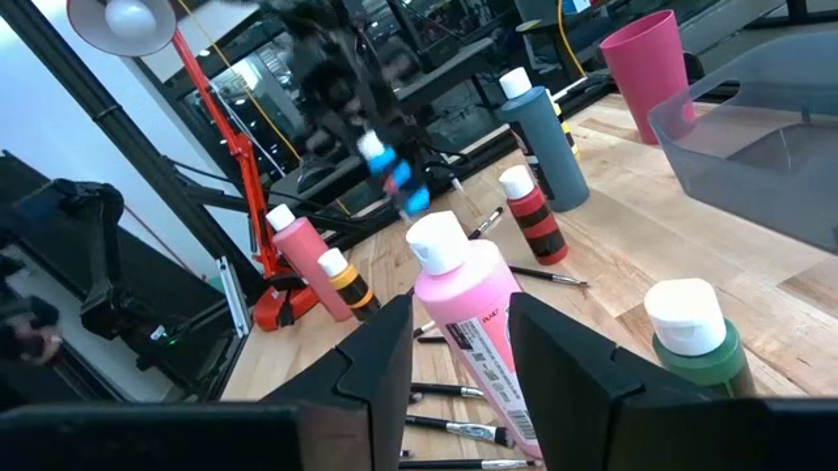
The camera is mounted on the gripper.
the blue bottle at (528, 110) side relative to gripper (left/right)	Right
vertical error from the gripper axis to the blue bottle at (528, 110), wrist view	Up 2 cm
end effector lateral offset to the white cap at (682, 302)	Right 9 cm
the blue-capped bottle at (402, 182) horizontal offset from tool tip	Left 4 cm
